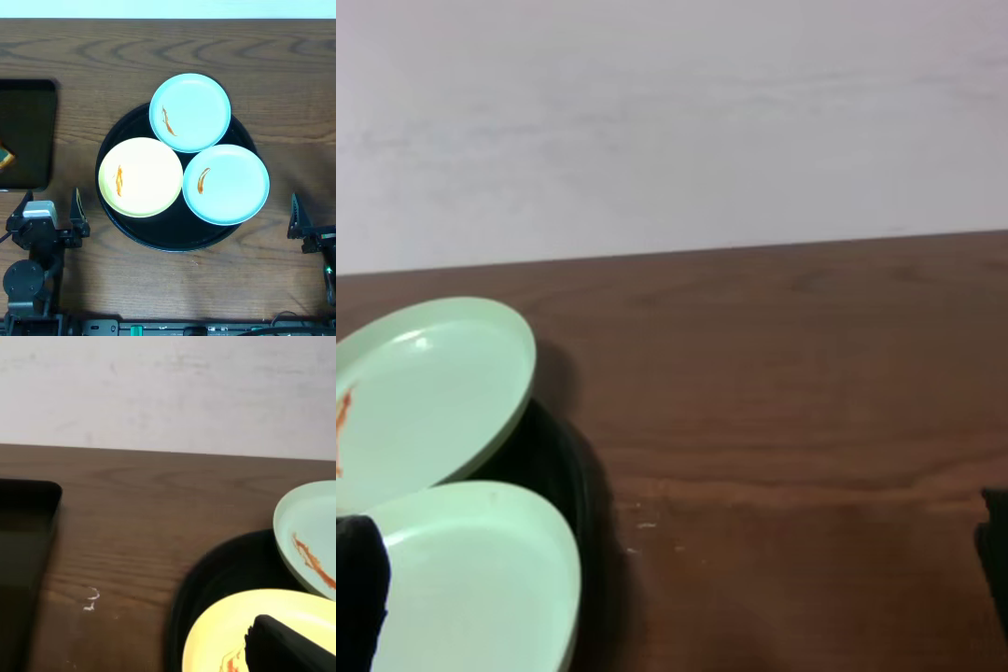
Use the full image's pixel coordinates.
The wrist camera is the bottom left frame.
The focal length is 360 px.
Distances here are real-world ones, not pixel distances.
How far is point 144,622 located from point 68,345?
0.409 m

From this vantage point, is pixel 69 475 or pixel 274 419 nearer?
pixel 69 475

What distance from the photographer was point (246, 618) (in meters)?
0.307

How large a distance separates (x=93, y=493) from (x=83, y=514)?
0.161ft

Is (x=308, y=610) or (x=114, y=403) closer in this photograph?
(x=308, y=610)

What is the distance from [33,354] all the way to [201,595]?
0.417 m

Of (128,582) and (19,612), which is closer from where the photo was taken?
(19,612)

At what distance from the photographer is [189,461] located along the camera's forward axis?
0.592 meters

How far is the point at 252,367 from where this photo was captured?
563 mm

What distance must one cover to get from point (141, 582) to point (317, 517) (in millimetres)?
209

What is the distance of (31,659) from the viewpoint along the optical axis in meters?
0.255

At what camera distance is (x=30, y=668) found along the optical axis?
249mm

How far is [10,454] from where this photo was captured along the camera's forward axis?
0.547 m

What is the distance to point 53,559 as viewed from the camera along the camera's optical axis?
352 mm

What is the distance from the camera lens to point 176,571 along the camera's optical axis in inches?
14.34

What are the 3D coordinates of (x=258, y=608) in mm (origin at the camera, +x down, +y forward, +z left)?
(86, 312, -73)

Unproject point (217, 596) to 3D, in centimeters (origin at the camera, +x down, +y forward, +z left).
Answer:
(8.3, 33.4, -4.3)

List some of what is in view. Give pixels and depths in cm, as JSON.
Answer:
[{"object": "yellow plate", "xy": [222, 645], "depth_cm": 28.5}, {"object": "white wall", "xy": [132, 362], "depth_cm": 53.3}]
